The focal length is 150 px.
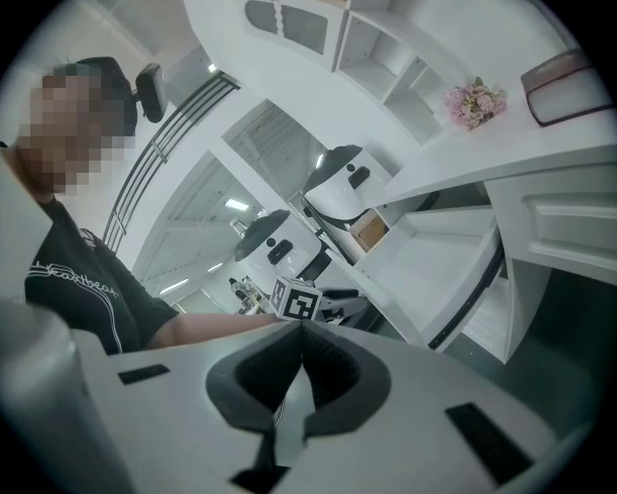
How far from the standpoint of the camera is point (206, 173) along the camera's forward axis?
2.06m

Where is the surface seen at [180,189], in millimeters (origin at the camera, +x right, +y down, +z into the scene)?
(-1696, -771, 1586)

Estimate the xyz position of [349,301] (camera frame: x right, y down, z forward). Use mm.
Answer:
(87, 114, 304)

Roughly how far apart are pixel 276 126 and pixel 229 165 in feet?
5.12

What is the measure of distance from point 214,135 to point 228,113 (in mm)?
355

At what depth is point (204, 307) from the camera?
5.28m

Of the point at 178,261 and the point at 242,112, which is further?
the point at 178,261

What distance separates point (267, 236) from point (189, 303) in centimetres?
669.5

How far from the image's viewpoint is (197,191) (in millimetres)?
2220

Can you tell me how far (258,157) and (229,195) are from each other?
1109 mm

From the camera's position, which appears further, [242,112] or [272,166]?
[272,166]

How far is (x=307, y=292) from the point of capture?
260 millimetres

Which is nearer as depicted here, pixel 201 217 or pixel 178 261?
pixel 201 217

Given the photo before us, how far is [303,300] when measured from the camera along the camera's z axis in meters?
0.26

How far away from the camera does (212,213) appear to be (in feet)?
10.26

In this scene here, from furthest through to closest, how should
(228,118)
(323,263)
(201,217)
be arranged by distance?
(201,217) > (228,118) > (323,263)

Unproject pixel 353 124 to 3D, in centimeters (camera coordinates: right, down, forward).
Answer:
(35.3, -93.1, 96.3)

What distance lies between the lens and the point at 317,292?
0.26 m

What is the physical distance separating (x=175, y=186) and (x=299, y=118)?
1.76 m

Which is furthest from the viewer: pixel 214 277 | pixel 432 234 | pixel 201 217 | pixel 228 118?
pixel 214 277

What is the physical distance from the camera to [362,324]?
87.7cm

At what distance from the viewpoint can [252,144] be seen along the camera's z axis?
87.49 inches

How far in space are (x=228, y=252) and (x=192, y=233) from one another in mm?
2579
